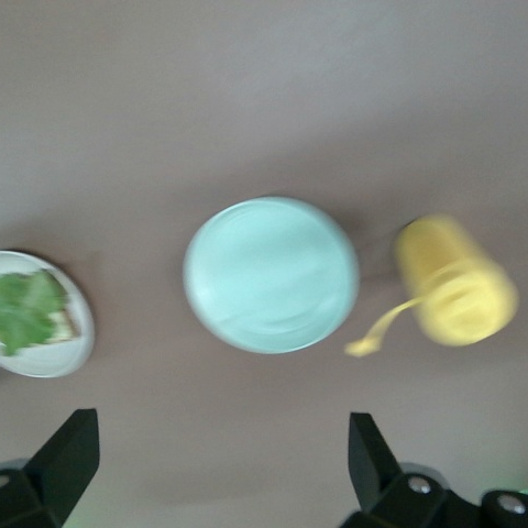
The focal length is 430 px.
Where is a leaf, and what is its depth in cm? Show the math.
Pixel: (14, 303)
Edges: (12, 274), (34, 343)
Size in the image = √((34 − 12)² + (343 − 274)²) = 72 px
True size ≈ 10.6 cm
Depth = focal length × true size / size in the image = 430 × 10.6 / 72 = 63.3 cm
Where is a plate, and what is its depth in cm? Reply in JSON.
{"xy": [56, 360], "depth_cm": 61.9}
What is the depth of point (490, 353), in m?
0.526
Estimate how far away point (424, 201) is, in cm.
46.7
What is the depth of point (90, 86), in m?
0.477
